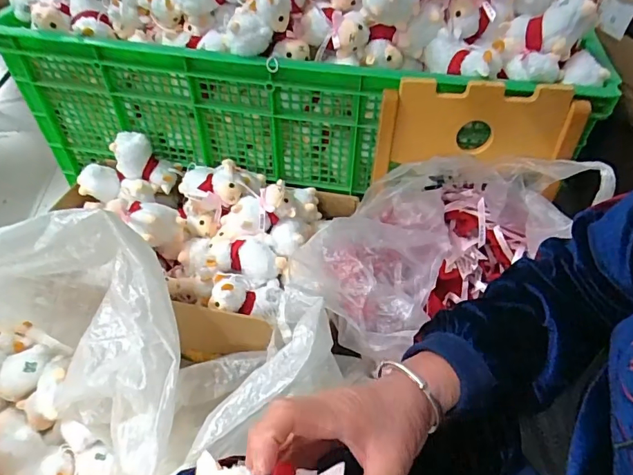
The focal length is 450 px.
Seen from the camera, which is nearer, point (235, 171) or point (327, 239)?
point (327, 239)

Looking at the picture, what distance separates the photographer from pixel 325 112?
2.474ft

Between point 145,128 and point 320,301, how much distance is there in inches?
19.64

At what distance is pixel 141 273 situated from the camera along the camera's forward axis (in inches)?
22.89

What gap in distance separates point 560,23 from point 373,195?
35.2 cm

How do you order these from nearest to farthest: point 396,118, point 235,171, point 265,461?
point 265,461 < point 396,118 < point 235,171

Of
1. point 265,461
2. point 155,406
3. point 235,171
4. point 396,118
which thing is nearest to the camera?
point 265,461

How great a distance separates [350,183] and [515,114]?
30.4cm

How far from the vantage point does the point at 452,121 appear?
661 millimetres

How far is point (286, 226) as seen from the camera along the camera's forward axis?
75.7 cm

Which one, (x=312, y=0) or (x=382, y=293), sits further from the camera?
(x=312, y=0)

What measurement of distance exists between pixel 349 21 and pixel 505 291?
470 mm

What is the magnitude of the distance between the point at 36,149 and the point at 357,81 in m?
1.077

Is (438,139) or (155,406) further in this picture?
(438,139)

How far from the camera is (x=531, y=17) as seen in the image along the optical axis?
2.233 ft

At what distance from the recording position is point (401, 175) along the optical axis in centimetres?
65.0

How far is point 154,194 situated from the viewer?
0.828m

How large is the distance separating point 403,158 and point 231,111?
0.304m

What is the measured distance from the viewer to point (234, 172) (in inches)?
30.18

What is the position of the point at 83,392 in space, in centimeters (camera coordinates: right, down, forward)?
(-30.5, 20.3, 59.5)

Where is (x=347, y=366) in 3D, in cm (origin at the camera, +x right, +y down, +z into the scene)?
(4.6, 18.8, 65.8)

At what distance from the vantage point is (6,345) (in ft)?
2.439

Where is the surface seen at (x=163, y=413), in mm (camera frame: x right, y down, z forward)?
(-189, 217, 559)
